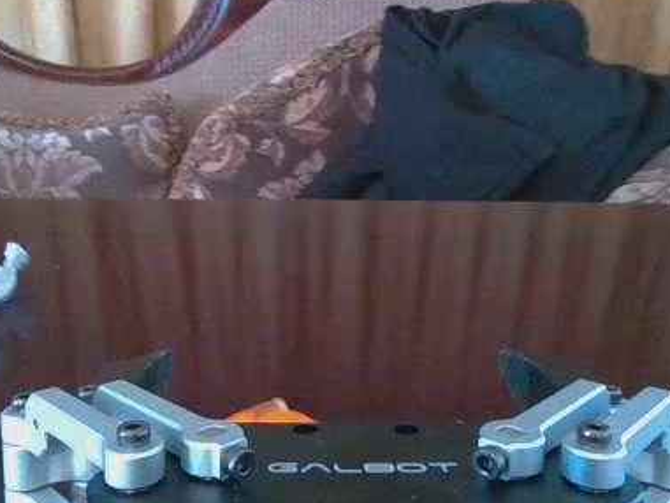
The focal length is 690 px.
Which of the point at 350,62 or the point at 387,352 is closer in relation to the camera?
the point at 387,352

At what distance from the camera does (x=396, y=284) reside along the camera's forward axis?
400mm

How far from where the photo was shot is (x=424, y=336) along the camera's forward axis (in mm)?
352

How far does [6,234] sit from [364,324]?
9.95 inches

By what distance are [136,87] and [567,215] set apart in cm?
132.4

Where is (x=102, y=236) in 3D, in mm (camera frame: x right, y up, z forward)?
(-152, 10, 446)

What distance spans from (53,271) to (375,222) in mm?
213

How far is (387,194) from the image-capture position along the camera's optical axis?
1082mm

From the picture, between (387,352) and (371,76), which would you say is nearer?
(387,352)

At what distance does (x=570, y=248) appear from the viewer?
0.452m

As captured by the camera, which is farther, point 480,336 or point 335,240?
point 335,240

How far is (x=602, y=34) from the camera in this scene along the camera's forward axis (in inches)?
84.85

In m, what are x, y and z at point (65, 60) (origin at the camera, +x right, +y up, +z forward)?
(-0.834, 0.592, 2.062)

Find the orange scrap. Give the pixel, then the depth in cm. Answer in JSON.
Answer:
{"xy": [262, 408], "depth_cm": 29.0}

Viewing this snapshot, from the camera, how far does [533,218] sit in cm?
49.8

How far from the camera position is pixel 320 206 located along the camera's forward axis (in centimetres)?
50.6

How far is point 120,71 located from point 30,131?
287 millimetres

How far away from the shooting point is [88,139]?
145.1cm
